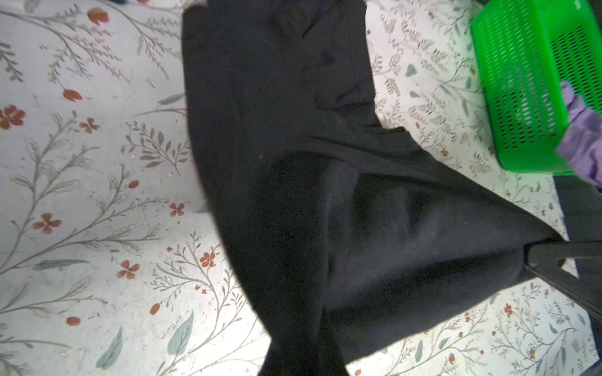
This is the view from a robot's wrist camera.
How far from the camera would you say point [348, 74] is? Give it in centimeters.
Seen from the camera, point [348, 74] lies at a depth of 27.5 cm.
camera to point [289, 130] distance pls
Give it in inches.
Looking through the camera, point [289, 130] is about 8.7 in away.
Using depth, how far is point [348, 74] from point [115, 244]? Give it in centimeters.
The actual distance between point [348, 74] and point [115, 244] is close to 29.6 cm.
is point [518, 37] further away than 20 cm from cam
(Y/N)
Y.
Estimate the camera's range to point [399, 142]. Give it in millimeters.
Along the camera's viewing axis, point [399, 142] is 284 mm out.
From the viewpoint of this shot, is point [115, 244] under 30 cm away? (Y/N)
Y.
